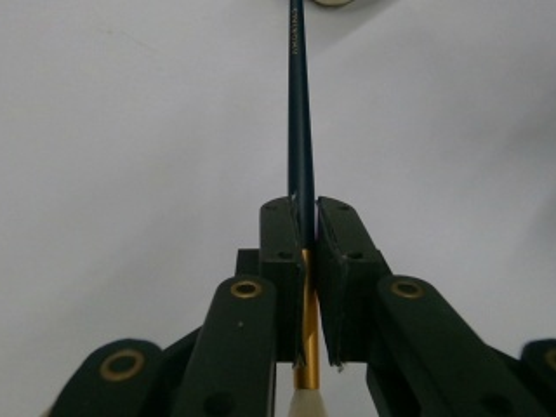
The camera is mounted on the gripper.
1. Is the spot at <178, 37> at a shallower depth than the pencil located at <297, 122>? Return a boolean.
False
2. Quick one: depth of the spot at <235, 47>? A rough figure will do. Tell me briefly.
Roughly 260mm.
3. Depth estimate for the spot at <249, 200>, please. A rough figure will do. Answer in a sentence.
Its depth is about 199mm.
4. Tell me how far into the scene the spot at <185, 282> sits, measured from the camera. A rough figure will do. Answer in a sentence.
That's 176mm.
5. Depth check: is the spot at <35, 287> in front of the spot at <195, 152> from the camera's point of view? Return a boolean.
True
